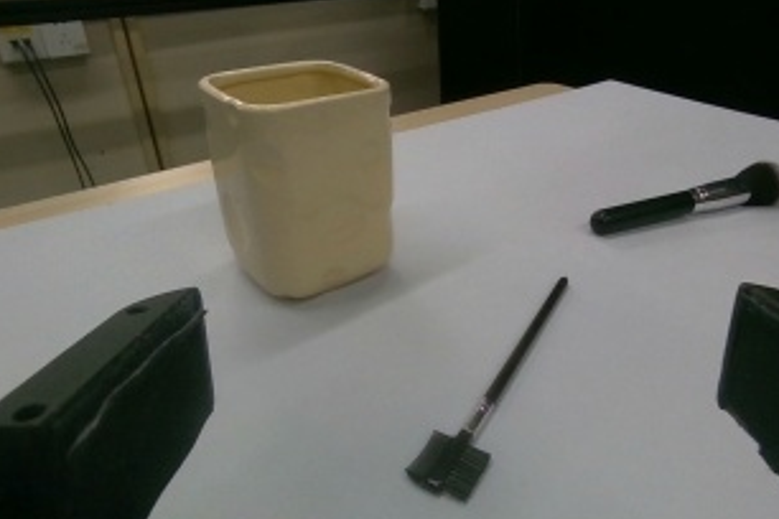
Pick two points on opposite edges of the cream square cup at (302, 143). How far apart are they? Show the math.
Real size ≈ 13.5 cm
Edge pixels: (291, 62), (323, 294)
Apparent size = sqrt((323 - 291)^2 + (294 - 62)^2) = 234 px
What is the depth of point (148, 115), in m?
1.381
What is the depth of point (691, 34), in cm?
109.7
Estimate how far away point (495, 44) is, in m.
1.491
